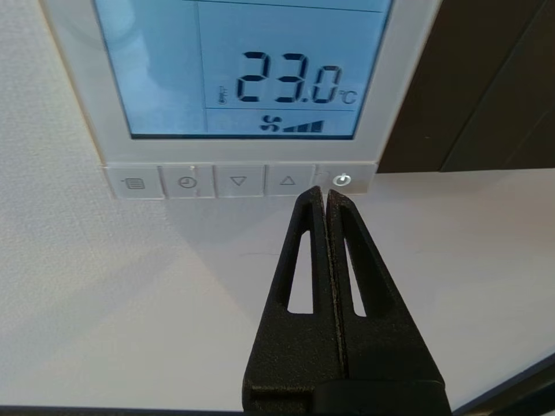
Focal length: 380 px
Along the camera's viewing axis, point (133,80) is 9.2 cm out.
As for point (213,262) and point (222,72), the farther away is point (213,262).
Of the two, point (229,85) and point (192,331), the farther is point (192,331).
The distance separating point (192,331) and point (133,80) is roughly 18.7 cm.
